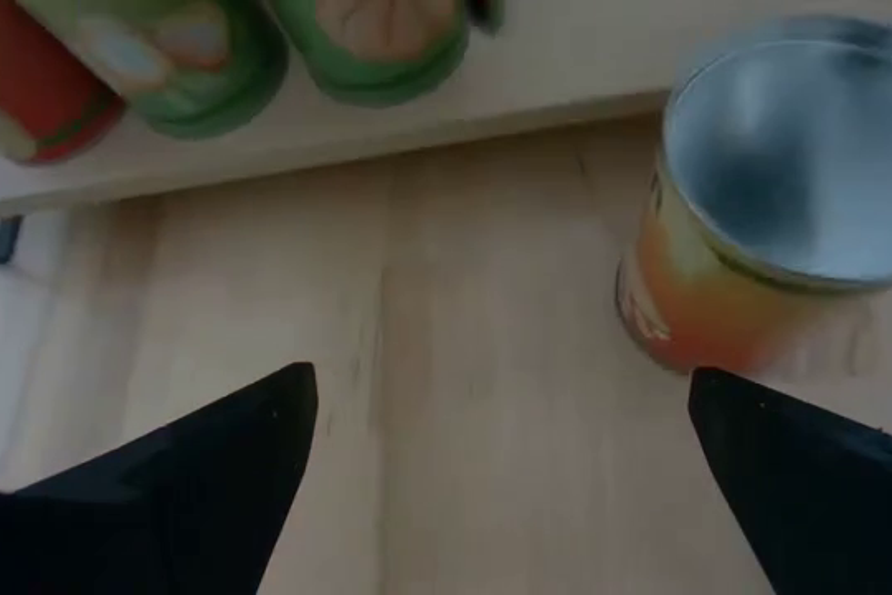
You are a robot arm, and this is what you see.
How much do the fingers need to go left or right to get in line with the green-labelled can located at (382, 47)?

40 mm to the left

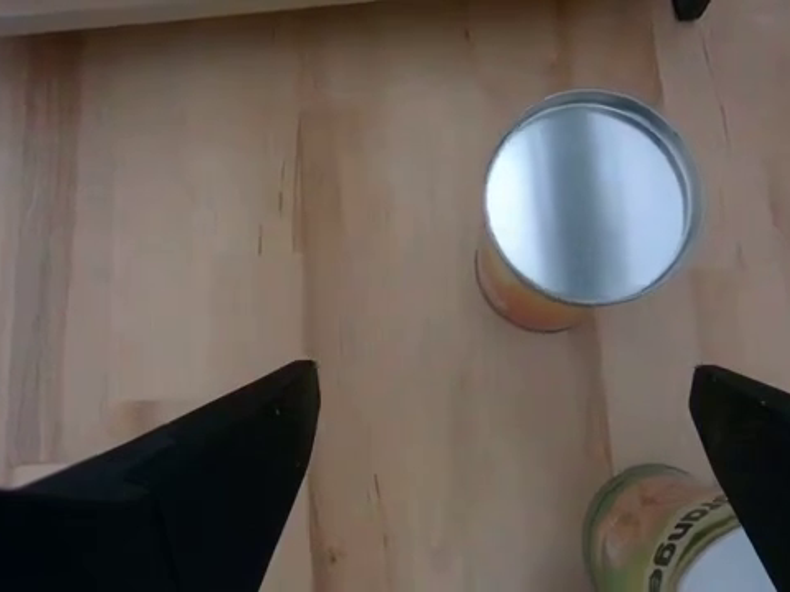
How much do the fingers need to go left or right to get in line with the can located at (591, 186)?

27 mm to the right

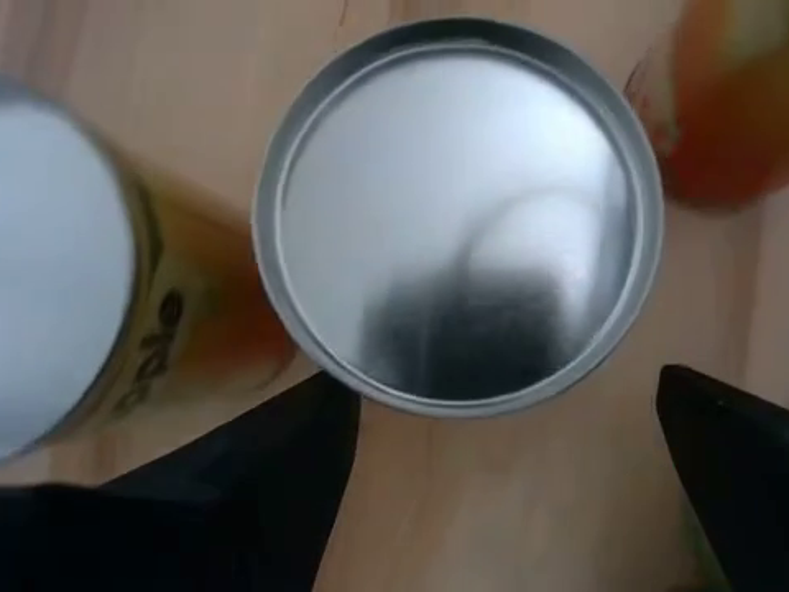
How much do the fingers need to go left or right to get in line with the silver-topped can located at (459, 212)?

12 mm to the left

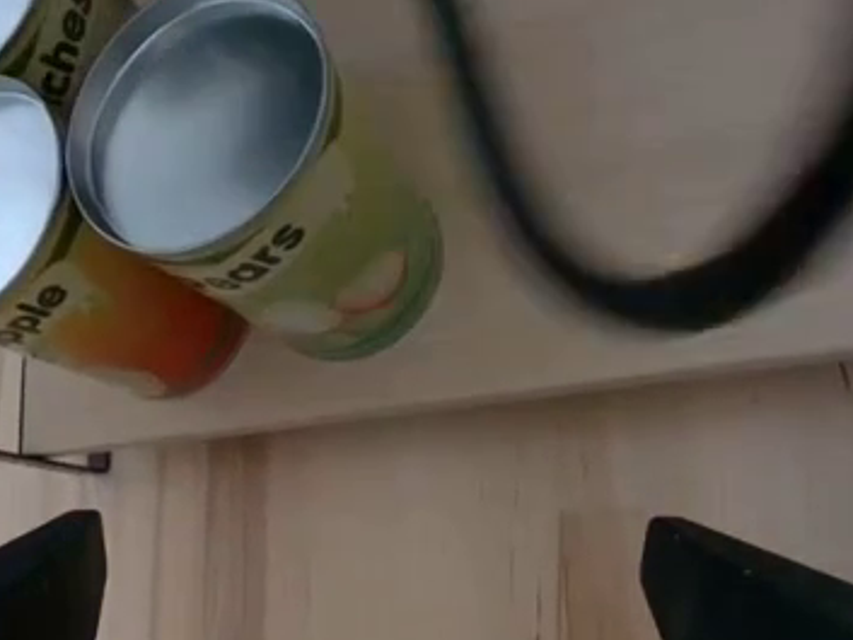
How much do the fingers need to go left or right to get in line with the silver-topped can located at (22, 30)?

91 mm to the left

